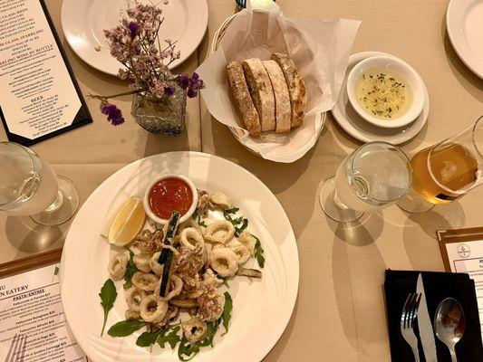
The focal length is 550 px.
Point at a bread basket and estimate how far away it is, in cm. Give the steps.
Position in the image: (214, 49)
Edges: (216, 31), (261, 156)
Apparent size = sqrt((261 - 216)**2 + (156 - 31)**2) = 133 px
True size ~ 16.4 cm
Distance = focal length * true size / apparent size = 550 * 16.4 / 133 = 67.8 cm
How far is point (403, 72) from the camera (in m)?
0.703
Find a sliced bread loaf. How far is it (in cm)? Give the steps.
Position in the image: (243, 98)
Edges: (231, 61), (255, 136)
Apparent size = sqrt((255 - 231)**2 + (136 - 61)**2) = 79 px
True size ~ 9.3 cm
Distance = focal length * true size / apparent size = 550 * 9.3 / 79 = 64.7 cm
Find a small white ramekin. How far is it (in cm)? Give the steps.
Position in the image: (399, 70)
Edges: (352, 68), (421, 110)
Apparent size = sqrt((421 - 352)**2 + (110 - 68)**2) = 81 px
True size ~ 10.3 cm
Distance = focal length * true size / apparent size = 550 * 10.3 / 81 = 69.9 cm
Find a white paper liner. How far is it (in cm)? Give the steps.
Position in the image: (308, 58)
Edges: (228, 125), (335, 20)
Apparent size = sqrt((335 - 228)**2 + (125 - 20)**2) = 150 px
True size ~ 18.4 cm
Distance = focal length * true size / apparent size = 550 * 18.4 / 150 = 67.5 cm
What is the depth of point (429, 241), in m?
0.670
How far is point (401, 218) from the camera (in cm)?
67.9
